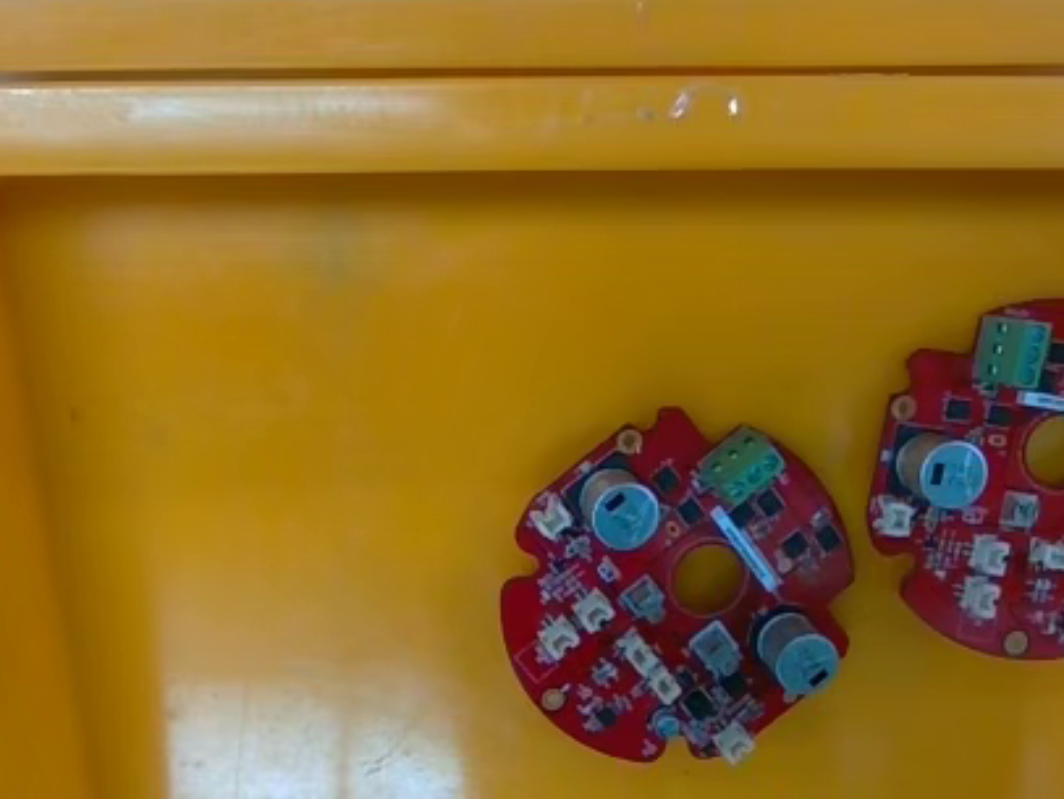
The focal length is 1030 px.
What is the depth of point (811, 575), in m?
0.27
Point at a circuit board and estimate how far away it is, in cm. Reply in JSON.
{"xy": [604, 635], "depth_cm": 25.8}
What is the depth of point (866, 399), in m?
0.26
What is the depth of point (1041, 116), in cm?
17.2
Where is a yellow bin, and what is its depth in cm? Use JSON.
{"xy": [255, 239], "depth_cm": 23.9}
